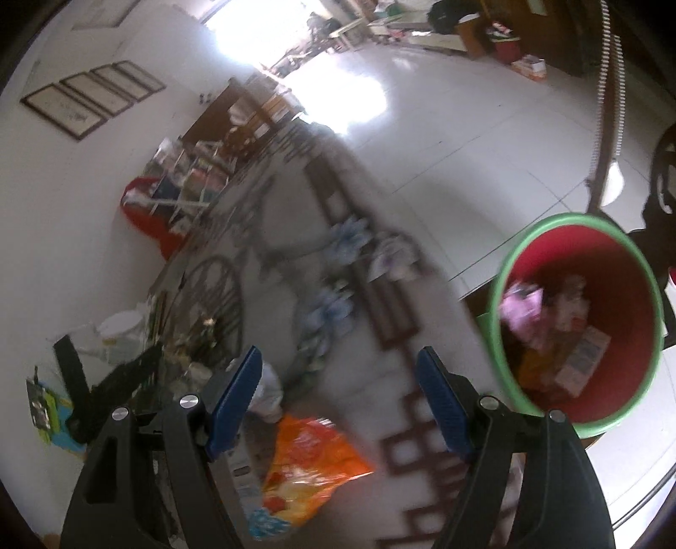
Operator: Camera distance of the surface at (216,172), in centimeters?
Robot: That's 138.3cm.
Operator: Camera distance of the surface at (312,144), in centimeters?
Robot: That's 45.3cm.
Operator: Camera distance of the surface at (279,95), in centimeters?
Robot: That's 147.4cm.
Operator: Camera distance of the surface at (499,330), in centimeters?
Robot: That's 23.8cm.
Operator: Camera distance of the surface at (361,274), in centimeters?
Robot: That's 27.2cm.
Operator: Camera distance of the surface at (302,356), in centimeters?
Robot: That's 27.9cm.
